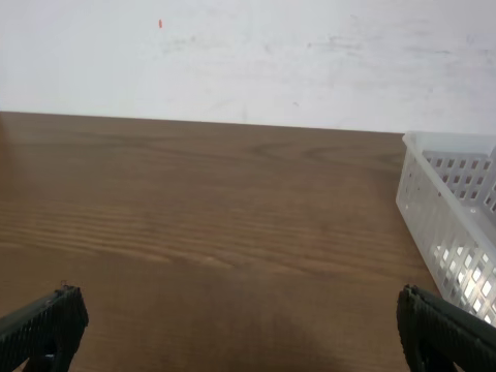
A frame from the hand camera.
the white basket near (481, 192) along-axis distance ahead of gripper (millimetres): 292
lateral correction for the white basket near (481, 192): right
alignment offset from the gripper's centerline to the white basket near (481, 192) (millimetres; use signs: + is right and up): (295, -114)
